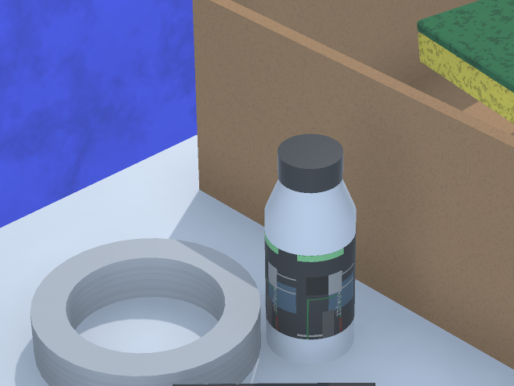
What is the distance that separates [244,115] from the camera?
99.9 centimetres

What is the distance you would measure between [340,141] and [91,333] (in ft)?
0.501

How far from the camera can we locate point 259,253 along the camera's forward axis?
3.298 feet

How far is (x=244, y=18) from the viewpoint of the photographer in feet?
3.173

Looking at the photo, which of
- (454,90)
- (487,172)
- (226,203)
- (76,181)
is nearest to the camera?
(487,172)

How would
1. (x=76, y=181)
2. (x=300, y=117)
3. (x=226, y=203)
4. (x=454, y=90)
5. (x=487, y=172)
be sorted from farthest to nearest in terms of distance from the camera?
(x=76, y=181) > (x=454, y=90) > (x=226, y=203) > (x=300, y=117) > (x=487, y=172)

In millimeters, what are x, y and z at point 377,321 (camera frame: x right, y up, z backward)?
(59, -63, -956)

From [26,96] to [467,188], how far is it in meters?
0.609

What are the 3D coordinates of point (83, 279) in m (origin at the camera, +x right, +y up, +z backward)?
(-0.084, -0.042, -0.949)

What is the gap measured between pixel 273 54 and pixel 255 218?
0.106 metres

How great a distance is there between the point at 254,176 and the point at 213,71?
5.9 cm

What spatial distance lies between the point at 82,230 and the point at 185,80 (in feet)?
1.754

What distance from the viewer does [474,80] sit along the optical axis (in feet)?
3.317

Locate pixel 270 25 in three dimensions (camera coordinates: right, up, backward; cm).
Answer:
(0.7, 8.2, -95.9)

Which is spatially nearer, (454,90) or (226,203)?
(226,203)

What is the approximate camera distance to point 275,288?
0.913 metres

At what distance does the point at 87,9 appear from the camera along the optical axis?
4.741 ft

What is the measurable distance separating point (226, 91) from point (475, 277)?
6.76 inches

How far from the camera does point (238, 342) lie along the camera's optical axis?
90.4 centimetres

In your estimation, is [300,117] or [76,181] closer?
[300,117]

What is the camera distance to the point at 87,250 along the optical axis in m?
0.968

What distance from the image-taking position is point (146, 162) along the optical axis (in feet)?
3.543
